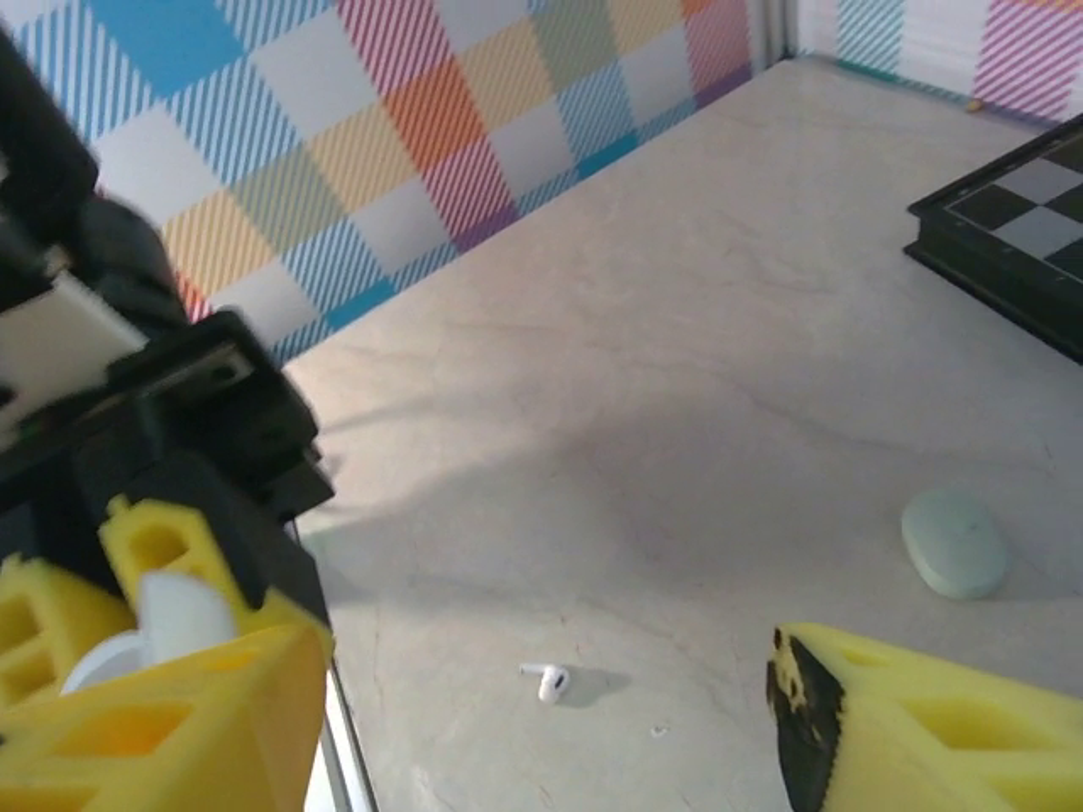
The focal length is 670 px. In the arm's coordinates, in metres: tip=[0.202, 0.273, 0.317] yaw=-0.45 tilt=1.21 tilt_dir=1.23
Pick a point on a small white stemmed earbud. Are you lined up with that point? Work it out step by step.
Small white stemmed earbud: pixel (554, 675)
Spot straight below the gripper: below the image
Error right in the image: about -0.079 m
Error up in the image: about 0.109 m
Image right, in the arm's axes = (cos(yaw), sin(yaw)) = (cos(-0.45), sin(-0.45)) = (0.900, -0.435)
Image up, in the arm's axes = (-sin(yaw), cos(yaw)) = (0.435, 0.900)
Move = error right * image right + error up * image up = -0.079 * (0.900, -0.435) + 0.109 * (0.435, 0.900) = (-0.024, 0.132) m
Goal = tip + move = (0.202, 0.273) + (-0.024, 0.132) = (0.178, 0.405) m
Distance to move = sqrt((-0.024)^2 + 0.132^2) = 0.134 m
Lined up (within 0.02 m)? 0.134 >= 0.02, so no
